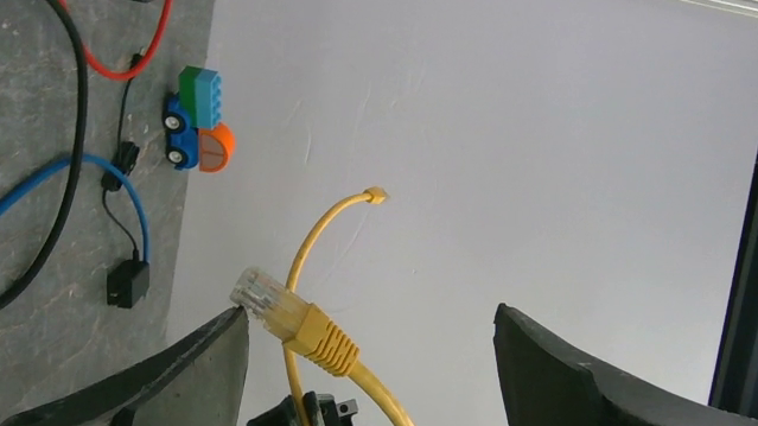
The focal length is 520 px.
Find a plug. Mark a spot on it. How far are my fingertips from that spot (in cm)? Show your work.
Where the fingertips would meet: at (371, 314), depth ≈ 14.9 cm
Plug: at (127, 284), depth ≈ 53.2 cm
Ahead = object depth - fingertip depth = 53.2 - 14.9 = 38.3 cm
Right of the fingertips ≈ -25.9 cm
Down from the fingertips ≈ 1.6 cm
Total distance = sqrt(ahead^2 + right^2 + down^2) = sqrt(38.3^2 + (-25.9)^2 + 1.6^2) = 46.3 cm
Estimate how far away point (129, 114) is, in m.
0.518
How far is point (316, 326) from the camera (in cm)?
15.4
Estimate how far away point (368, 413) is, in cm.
85.3
